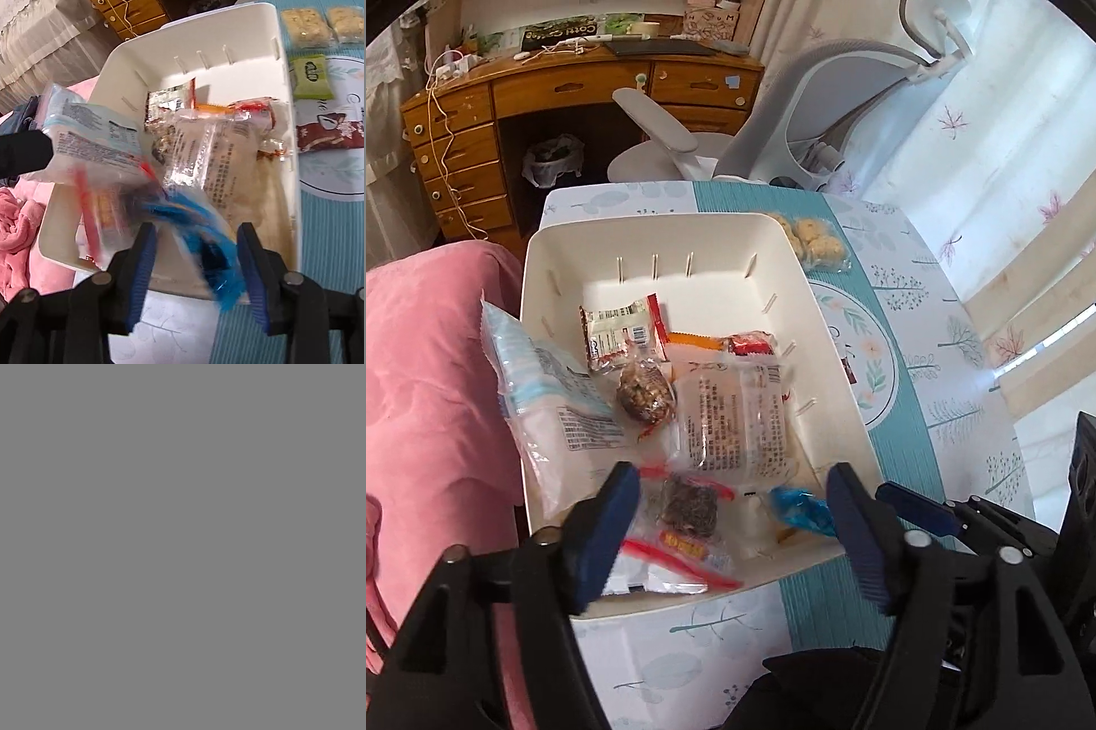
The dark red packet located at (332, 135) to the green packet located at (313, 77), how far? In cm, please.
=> 8.4 cm
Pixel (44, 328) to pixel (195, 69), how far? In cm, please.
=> 38.2 cm
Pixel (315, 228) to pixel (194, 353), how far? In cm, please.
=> 16.6 cm
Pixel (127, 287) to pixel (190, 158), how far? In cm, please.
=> 16.4 cm
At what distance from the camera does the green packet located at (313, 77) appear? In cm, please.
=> 25.8 cm
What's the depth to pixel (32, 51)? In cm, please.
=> 129.2 cm
